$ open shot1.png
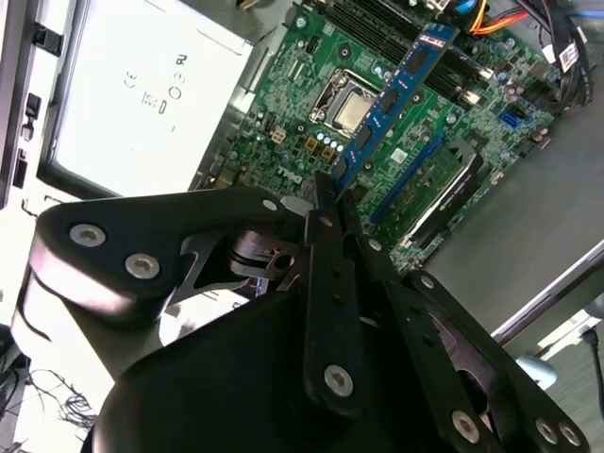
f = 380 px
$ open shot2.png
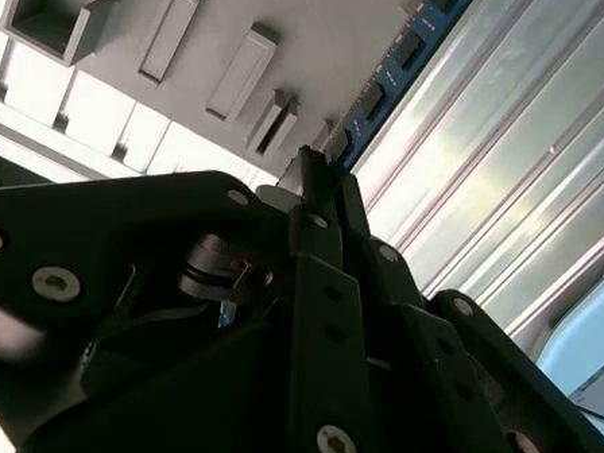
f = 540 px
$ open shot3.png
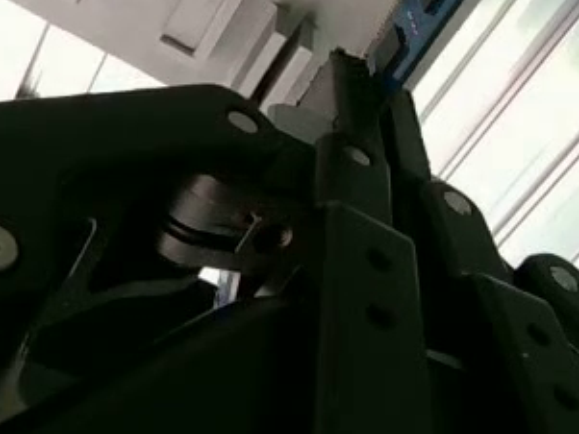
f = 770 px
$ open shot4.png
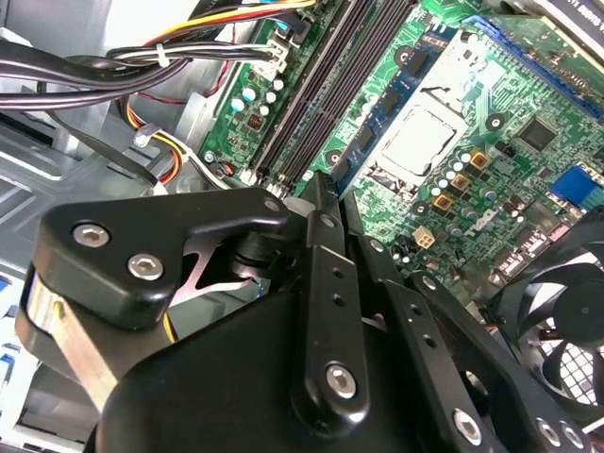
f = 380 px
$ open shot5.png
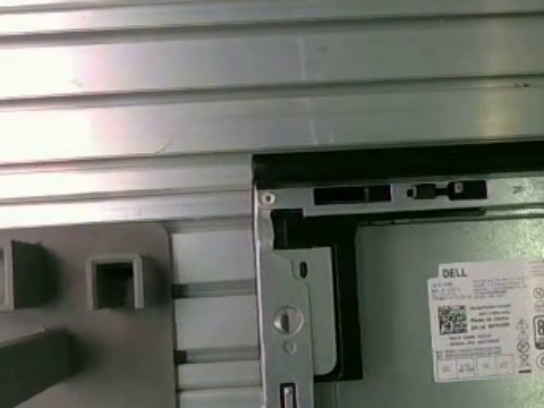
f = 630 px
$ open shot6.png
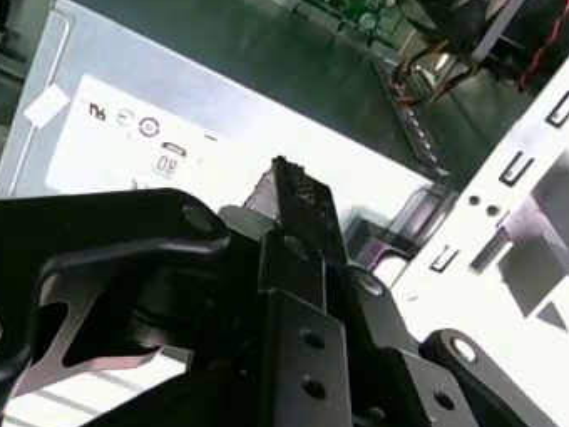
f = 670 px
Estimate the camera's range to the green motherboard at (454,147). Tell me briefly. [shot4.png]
24.8 cm.
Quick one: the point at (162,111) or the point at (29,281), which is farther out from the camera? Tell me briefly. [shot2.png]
The point at (162,111), by depth.
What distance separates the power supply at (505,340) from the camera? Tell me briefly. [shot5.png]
22.3 cm, roughly.
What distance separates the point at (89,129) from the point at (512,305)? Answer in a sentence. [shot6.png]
I'd say 32.7 cm.
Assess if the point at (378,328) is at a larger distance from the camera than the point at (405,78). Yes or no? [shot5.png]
no
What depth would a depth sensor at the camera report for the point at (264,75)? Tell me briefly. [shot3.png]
Estimated at 26.3 cm.
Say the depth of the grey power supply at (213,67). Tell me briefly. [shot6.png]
20.8 cm from the camera.
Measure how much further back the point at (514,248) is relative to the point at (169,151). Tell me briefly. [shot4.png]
By about 5.4 cm.
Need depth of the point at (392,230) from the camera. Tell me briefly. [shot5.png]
Approximately 22.5 cm.
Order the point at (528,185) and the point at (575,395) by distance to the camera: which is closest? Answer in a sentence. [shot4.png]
That would be the point at (575,395).
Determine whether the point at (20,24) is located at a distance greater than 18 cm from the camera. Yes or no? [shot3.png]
yes
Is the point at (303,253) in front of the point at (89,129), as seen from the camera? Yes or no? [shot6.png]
yes
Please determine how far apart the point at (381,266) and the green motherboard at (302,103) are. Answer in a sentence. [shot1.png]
They're about 24.9 cm apart.
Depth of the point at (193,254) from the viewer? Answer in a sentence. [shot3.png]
It's roughly 11.1 cm from the lens.
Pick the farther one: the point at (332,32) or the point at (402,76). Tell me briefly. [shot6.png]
Looks like the point at (332,32).
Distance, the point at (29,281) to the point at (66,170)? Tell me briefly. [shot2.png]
About 30.2 cm.
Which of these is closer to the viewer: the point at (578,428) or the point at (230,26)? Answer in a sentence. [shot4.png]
The point at (578,428) sits closer.
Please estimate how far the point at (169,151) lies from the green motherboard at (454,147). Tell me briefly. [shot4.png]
Somewhere around 18.5 cm.
